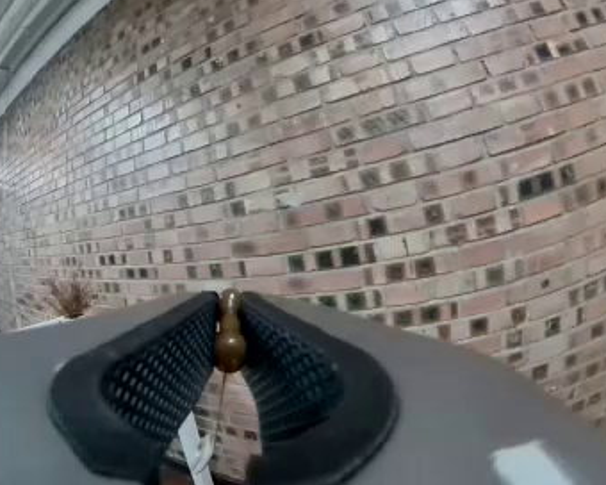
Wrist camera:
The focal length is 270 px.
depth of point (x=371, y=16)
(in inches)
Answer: Somewhere near 22.9in.
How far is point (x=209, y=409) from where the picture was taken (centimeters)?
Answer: 94.0cm from the camera.
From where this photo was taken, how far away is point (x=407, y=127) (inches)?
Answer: Its depth is about 24.8in.
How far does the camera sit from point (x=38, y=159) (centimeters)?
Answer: That's 107.1cm.
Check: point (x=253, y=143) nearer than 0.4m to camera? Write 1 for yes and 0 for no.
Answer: 0
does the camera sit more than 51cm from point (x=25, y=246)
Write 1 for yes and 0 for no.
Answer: 1
